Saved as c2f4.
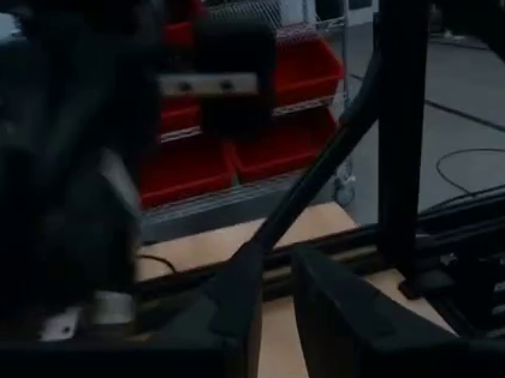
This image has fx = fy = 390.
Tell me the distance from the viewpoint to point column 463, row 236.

51.0 centimeters.

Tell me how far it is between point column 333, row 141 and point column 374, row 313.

36.6 centimeters.

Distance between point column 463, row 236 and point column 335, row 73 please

136.8 centimeters.

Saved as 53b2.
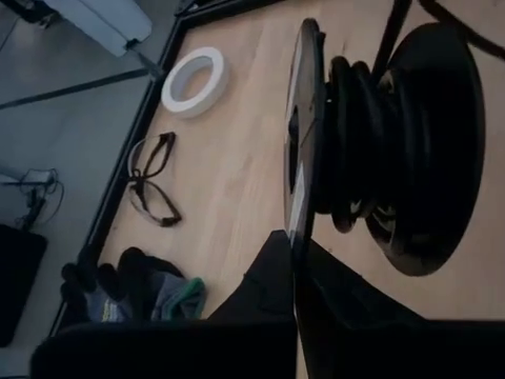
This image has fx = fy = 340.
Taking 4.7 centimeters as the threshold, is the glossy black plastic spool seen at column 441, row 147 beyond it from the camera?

Yes.

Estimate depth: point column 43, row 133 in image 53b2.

266.5 centimeters.

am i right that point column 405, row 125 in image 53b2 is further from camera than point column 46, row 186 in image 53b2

No.

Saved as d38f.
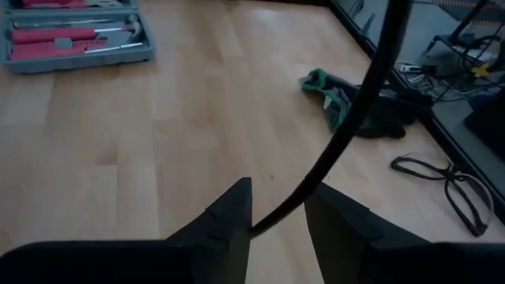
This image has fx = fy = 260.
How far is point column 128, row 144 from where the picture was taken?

33.2 centimeters.

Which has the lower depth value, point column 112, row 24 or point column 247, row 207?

Point column 247, row 207.

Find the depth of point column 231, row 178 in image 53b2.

41.0 centimeters.

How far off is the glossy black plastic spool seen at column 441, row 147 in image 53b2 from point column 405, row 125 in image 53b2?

1.0 centimeters.

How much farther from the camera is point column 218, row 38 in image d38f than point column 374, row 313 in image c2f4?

45.5 centimeters.

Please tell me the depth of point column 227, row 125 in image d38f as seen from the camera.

38.6 centimeters.

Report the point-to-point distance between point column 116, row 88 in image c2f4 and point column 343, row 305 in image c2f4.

14.1 centimeters.

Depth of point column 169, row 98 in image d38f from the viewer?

39.5 centimeters.

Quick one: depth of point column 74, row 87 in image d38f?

36.9 centimeters.

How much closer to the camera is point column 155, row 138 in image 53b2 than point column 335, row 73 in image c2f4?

122.8 centimeters.

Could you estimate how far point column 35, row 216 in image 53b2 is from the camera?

224.1 centimeters.

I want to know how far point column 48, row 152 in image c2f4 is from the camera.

14.1 centimeters.

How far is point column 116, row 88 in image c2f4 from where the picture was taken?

16.8 centimeters.

